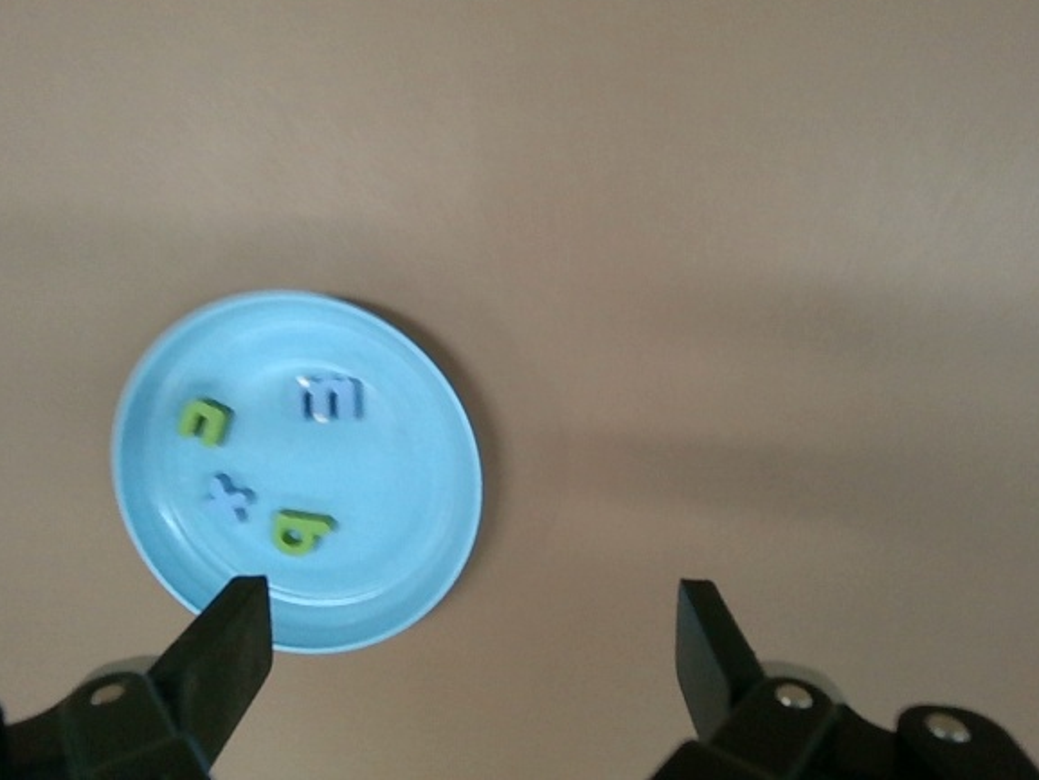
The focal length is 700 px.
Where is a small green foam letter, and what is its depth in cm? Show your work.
Location: (206, 420)
Opposite edges: (185, 412), (228, 430)
Apparent span = √((228 - 185)² + (430 - 412)²) = 47 px
Actual span ≈ 2.6 cm
Depth = focal length · actual span / apparent span = 700 · 2.6 / 47 = 38.7 cm
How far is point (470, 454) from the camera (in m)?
0.360
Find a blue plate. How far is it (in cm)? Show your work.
Location: (292, 445)
Opposite edges: (125, 392), (471, 545)
Apparent span = √((471 - 125)² + (545 - 392)²) = 378 px
Actual span ≈ 19.9 cm
Depth = focal length · actual span / apparent span = 700 · 19.9 / 378 = 36.9 cm
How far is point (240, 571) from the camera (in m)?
0.402
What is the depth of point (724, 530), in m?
0.385
